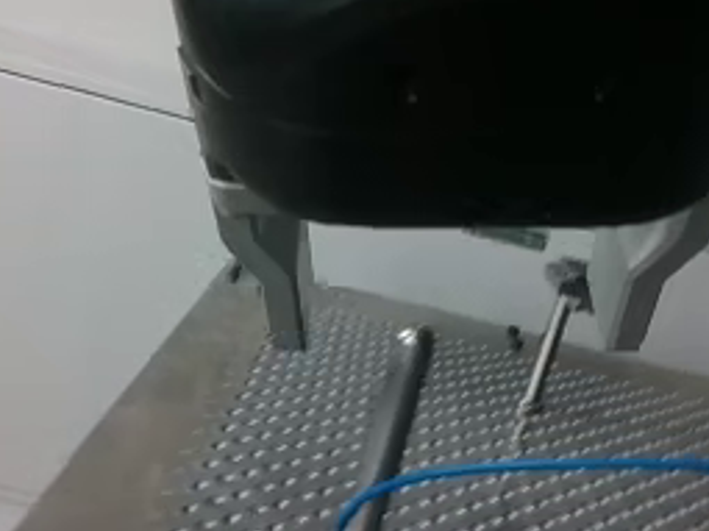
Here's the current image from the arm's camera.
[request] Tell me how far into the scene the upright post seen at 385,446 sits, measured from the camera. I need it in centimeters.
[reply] About 24.6 cm from the camera.
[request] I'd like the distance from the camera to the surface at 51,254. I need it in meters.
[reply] It's 1.237 m away.
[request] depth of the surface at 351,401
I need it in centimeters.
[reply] About 53.1 cm from the camera.
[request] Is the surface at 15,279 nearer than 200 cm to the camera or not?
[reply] yes
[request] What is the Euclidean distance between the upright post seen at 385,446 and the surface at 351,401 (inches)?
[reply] Looks like 11.3 in.
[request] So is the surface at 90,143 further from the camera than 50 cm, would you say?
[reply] yes
